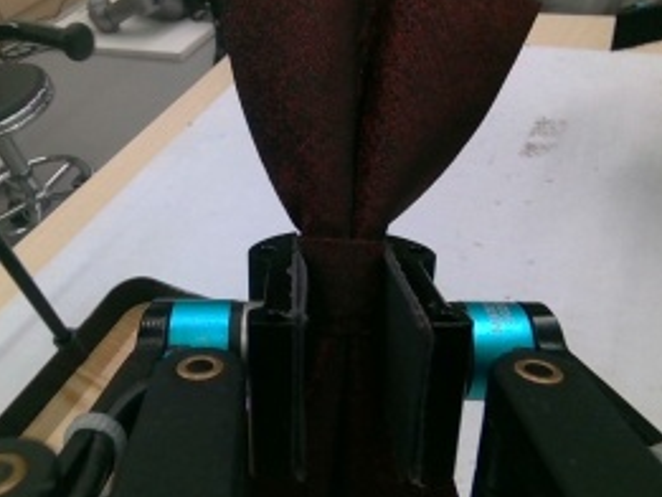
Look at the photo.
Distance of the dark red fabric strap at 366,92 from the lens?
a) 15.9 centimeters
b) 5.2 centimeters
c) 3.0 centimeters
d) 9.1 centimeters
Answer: d)
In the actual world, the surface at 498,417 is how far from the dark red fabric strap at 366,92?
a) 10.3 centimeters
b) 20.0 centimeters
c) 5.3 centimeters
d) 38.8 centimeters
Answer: c)
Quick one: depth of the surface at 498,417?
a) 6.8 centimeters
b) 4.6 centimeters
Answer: a)
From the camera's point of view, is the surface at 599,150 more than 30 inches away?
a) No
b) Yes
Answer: a)
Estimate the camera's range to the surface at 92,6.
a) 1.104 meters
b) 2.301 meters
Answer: b)
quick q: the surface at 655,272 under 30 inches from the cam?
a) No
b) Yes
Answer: b)
